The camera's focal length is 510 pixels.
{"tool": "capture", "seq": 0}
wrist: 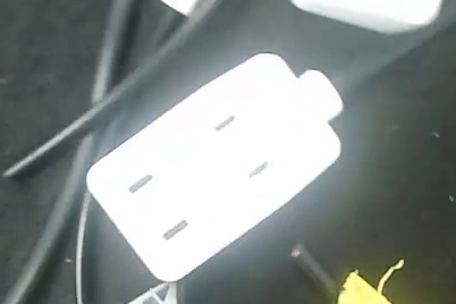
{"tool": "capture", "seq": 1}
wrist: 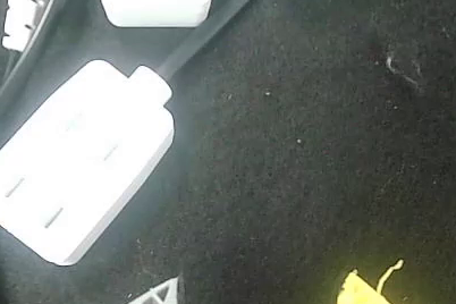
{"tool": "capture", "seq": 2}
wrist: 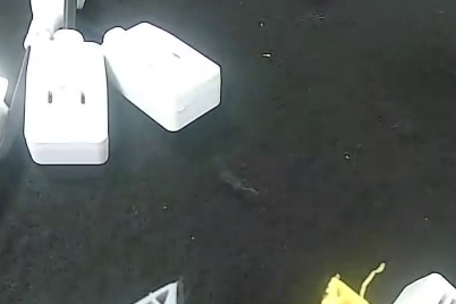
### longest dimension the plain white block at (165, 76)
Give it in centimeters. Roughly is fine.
That's around 6 centimeters.

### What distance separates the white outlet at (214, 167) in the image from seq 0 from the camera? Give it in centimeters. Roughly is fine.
11 centimeters.

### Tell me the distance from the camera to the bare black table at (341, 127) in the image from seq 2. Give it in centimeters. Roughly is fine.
Somewhere near 25 centimeters.

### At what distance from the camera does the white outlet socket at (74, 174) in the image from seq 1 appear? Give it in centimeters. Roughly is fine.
About 13 centimeters from the camera.

